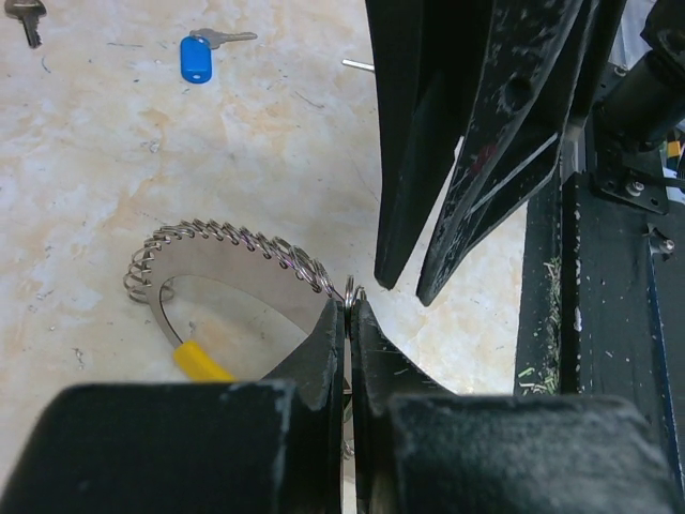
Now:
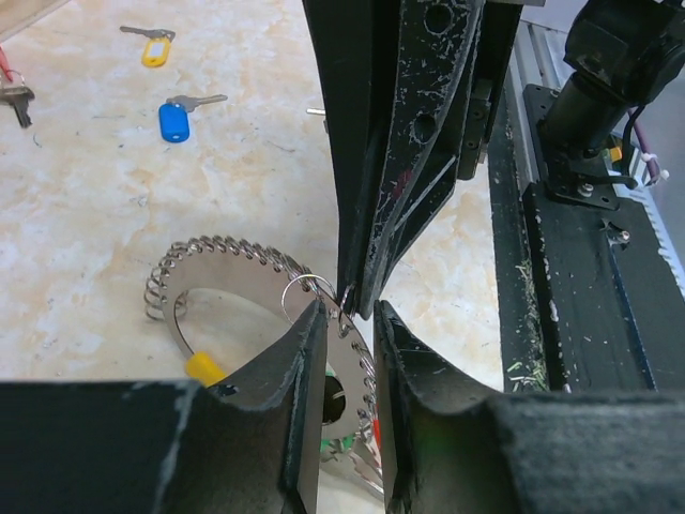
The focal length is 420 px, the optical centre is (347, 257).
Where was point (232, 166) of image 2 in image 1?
[254, 117]
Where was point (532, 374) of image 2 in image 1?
[543, 382]
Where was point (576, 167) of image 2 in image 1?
[629, 161]
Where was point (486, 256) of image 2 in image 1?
[515, 250]
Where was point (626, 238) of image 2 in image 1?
[670, 248]
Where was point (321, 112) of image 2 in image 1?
[359, 65]
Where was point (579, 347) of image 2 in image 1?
[599, 362]
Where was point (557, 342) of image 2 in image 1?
[576, 353]
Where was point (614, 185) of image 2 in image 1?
[668, 188]
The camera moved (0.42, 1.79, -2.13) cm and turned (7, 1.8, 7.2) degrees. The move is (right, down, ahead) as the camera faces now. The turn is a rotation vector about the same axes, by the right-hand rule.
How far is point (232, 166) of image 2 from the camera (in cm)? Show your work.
Same point in image 1: (254, 117)
Lens distortion: small
Corrected for the turn = (254, 117) rotated by (-7, -1.8, -7.2) degrees = (230, 184)
Parallax in y = 184 − 166 = 18 px
Pixels from centre = 184 − 257 = -73 px
Depth = (focal length × move down − pixels from centre × move ahead) / parallax = (420 × 1.79 − (-73) × (-2.13)) / 18 = (751.8 − 155.49) / 18 = 596.31 / 18 = 33.1 cm
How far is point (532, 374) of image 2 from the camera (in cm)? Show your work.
Same point in image 1: (543, 382)
Lens distortion: small
Corrected for the turn = (543, 382) rotated by (-7, -1.8, -7.2) degrees = (553, 412)
Parallax in y = 412 − 374 = 38 px
Pixels from centre = 412 − 257 = 155 px
Depth = (focal length × move down − pixels from centre × move ahead) / parallax = (420 × 1.79 − 155 × (-2.13)) / 38 = (751.8 − (-330.15)) / 38 = 1081.95 / 38 = 28.5 cm
